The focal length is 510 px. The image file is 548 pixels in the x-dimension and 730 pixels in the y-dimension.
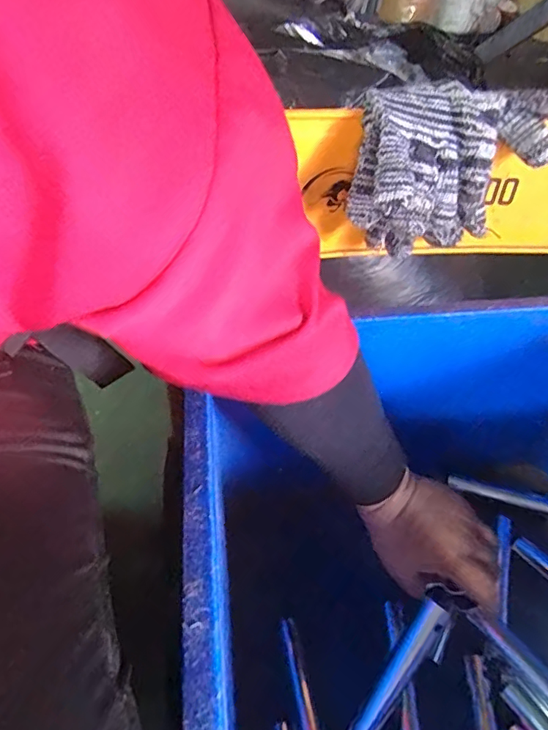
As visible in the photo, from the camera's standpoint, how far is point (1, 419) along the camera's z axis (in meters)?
0.266

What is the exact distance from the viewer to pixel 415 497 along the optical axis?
1.447 feet

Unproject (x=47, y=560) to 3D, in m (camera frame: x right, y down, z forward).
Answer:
(-0.094, 0.081, 0.228)

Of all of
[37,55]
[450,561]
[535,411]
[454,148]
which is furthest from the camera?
[535,411]

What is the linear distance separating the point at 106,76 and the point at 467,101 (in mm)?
319

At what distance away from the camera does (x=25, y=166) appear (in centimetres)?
13.6

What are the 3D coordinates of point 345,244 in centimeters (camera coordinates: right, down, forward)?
(6.5, -11.0, 45.1)

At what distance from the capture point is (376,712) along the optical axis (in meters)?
0.458

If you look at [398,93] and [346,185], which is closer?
[398,93]

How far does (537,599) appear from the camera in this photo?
50.5 cm

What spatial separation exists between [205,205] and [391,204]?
0.726ft

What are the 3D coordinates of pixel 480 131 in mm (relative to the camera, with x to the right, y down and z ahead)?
(154, -175, 363)

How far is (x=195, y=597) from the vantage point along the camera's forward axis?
26.9 cm

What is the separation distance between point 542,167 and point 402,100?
13.3cm

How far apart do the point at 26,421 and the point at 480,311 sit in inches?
14.09

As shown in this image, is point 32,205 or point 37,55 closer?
point 37,55

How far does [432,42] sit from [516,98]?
779mm

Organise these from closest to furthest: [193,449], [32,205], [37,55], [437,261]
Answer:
[37,55]
[32,205]
[193,449]
[437,261]

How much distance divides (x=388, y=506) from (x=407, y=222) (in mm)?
234

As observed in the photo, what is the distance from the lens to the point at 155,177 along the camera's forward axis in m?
0.149

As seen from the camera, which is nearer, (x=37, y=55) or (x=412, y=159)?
(x=37, y=55)

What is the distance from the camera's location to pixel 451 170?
0.374m

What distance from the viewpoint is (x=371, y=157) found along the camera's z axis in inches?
14.11
